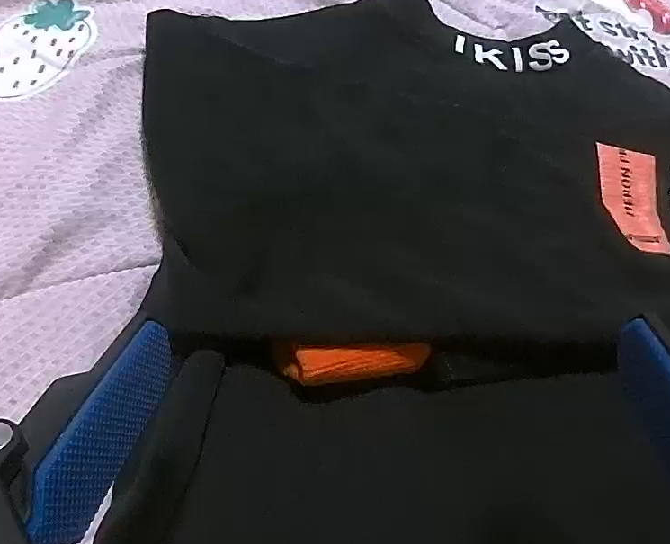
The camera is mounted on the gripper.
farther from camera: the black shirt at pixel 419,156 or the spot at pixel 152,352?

Probably the black shirt at pixel 419,156.

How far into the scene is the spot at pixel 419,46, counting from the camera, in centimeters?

Depth: 28.9 centimeters.

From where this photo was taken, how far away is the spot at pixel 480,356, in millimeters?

Somewhere near 203 millimeters.

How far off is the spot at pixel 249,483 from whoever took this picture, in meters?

Maybe 0.163 meters.

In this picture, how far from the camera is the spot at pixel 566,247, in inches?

9.5 inches.

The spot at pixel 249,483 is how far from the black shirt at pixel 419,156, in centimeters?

16.3 centimeters or so.

